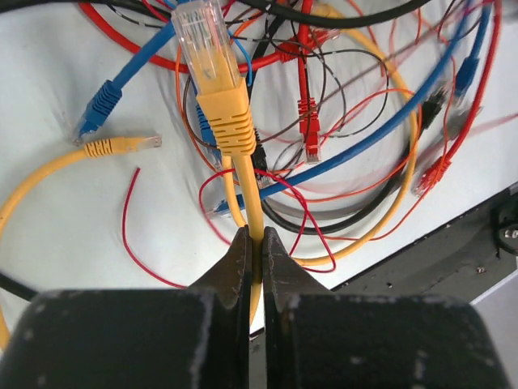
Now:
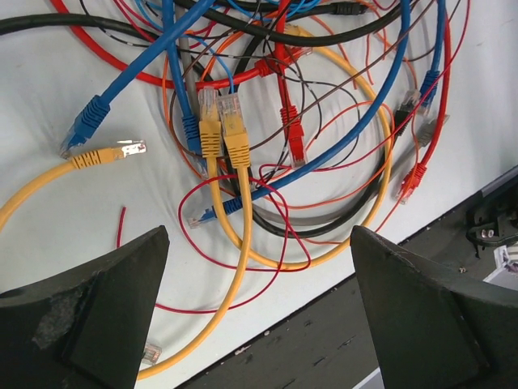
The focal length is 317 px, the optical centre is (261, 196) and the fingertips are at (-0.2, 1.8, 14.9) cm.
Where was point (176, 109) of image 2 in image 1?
[191, 96]
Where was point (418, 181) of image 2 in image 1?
[441, 175]
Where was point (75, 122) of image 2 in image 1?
[87, 109]
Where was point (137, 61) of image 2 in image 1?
[151, 44]
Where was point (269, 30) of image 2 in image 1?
[293, 10]
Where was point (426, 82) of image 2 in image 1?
[463, 70]
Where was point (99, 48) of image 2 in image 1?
[111, 28]
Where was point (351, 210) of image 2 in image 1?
[371, 204]
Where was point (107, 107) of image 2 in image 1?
[118, 93]
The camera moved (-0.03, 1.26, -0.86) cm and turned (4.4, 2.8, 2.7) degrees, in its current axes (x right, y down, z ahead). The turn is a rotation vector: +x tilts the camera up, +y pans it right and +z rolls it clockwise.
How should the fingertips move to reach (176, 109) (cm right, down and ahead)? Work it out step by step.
Match in image 1: (191, 96)
Lens distortion: small
With the camera's turn undone = (191, 96) rotated by (-4.4, -2.8, -2.7) degrees = (172, 125)
Disparity in y = 125 − 109 = 16 px
Pixels from centre = 125 − 196 = -71 px
Depth = (focal length × move down − pixels from centre × move ahead) ÷ disparity = (317 × 1.26 − (-71) × (-0.86)) ÷ 16 = (399.42 − 61.06) ÷ 16 = 338.36 ÷ 16 = 21.1 cm
Right of the camera = (x − centre x) × depth ÷ focal length = (176 − 261) × 21.1 ÷ 317 = -5.7 cm
Down from the camera = (y − centre y) × depth ÷ focal length = (109 − 196) × 21.1 ÷ 317 = -5.8 cm
From the fingertips = (right, down, depth) − fingertips = (-5.7, -5.8, 21.1) − (-0.2, 1.8, 14.9) = (-5.5, -7.6, 6.2) cm
Between the fingers? no
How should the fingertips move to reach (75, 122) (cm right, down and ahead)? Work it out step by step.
Match in image 1: (87, 109)
Lens distortion: small
With the camera's turn undone = (87, 109) rotated by (-4.4, -2.8, -2.7) degrees = (66, 141)
Disparity in y = 141 − 122 = 19 px
Pixels from centre = 141 − 196 = -55 px
Depth = (focal length × move down − pixels from centre × move ahead) ÷ disparity = (317 × 1.26 − (-55) × (-0.86)) ÷ 19 = (399.42 − 47.3) ÷ 19 = 352.12 ÷ 19 = 18.5 cm
Right of the camera ≈ -11.0 cm
Down from the camera ≈ -4.4 cm
From the fingertips = (right, down, depth) − fingertips = (-11.0, -4.4, 18.5) − (-0.2, 1.8, 14.9) = (-10.8, -6.2, 3.6) cm
Between the fingers? no
